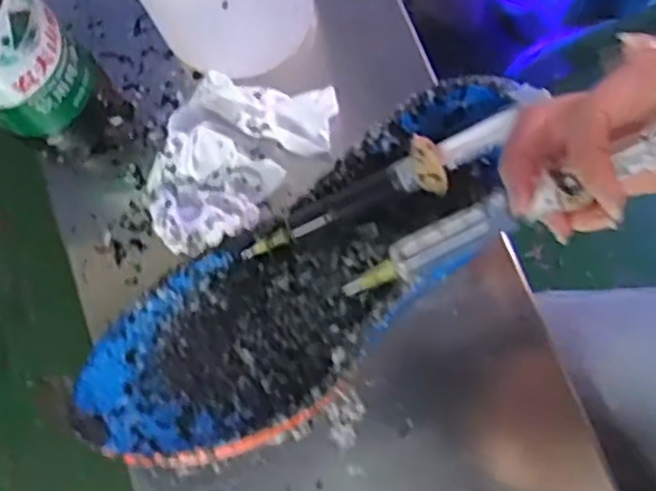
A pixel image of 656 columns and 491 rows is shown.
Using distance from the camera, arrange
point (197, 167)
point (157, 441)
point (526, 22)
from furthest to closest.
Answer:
point (526, 22)
point (197, 167)
point (157, 441)

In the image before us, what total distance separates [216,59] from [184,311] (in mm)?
141

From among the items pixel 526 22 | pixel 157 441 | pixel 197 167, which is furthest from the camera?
pixel 526 22

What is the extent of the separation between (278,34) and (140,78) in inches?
3.92

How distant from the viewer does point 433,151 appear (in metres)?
0.356

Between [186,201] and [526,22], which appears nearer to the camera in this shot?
[186,201]

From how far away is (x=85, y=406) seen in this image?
1.223ft

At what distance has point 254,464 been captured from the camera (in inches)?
15.27

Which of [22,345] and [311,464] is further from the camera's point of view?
[22,345]

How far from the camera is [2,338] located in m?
0.460

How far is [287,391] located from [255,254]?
0.072 m

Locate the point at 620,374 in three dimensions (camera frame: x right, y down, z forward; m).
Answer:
(0.186, 0.082, 0.456)

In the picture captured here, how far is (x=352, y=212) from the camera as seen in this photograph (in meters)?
0.376

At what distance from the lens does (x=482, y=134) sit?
14.10 inches

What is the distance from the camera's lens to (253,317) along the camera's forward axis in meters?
0.385

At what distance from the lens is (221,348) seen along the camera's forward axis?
1.262 feet

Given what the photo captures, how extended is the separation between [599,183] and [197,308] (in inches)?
8.49

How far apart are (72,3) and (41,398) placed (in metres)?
0.244

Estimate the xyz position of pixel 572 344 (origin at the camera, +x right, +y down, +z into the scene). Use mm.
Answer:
(159, 64, 468)

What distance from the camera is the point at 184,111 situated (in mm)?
438

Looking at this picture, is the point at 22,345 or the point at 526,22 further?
the point at 526,22

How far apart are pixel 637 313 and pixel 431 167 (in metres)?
0.219

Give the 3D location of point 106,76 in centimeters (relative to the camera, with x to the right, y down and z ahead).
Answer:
(-13.4, -10.3, 45.1)
